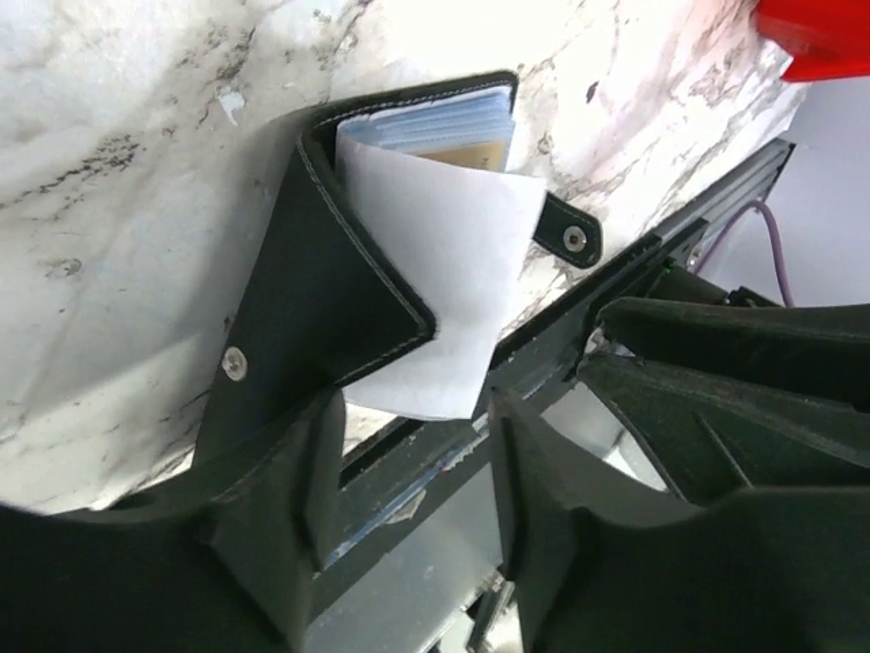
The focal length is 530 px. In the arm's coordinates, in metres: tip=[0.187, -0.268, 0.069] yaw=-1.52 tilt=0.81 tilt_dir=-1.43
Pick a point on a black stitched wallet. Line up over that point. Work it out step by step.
Black stitched wallet: pixel (331, 313)
Spot straight below the gripper: (297, 305)
Gap right in the picture ≈ -0.008 m, after correcting for the viewing angle (in raw pixels, the point is right of the landing spot)
Gap up in the picture ≈ 0.024 m
Picture right, in the arm's axes = (cos(yaw), sin(yaw)) = (cos(-1.52), sin(-1.52)) = (0.051, -0.999)
Picture up, in the arm's axes = (-sin(yaw), cos(yaw)) = (0.999, 0.051)
Move = gap right × picture right + gap up × picture up = -0.008 × (0.051, -0.999) + 0.024 × (0.999, 0.051) = (0.024, 0.009) m
Target = tip + move = (0.187, -0.268) + (0.024, 0.009) = (0.211, -0.259) m
Length of the move = √(0.024² + 0.009²) = 0.026 m
Already lined up (within 0.02 m)? 0.026 ≥ 0.02, so no
